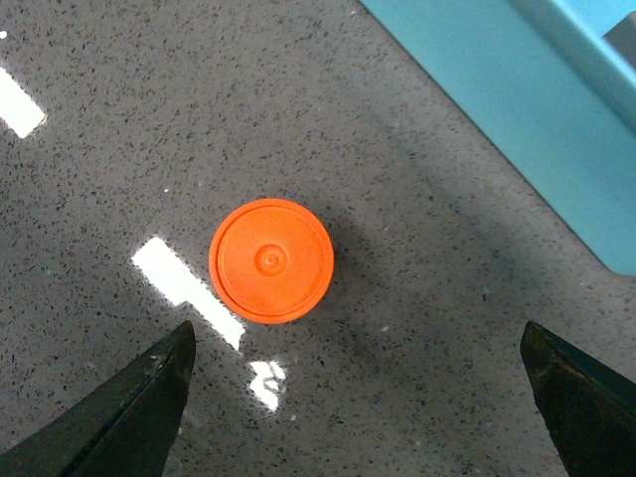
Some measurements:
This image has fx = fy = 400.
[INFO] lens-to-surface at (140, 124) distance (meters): 0.225
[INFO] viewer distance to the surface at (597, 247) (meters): 0.213
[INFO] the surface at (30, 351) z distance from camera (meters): 0.213
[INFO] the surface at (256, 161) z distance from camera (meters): 0.225
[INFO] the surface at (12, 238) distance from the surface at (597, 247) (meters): 0.323
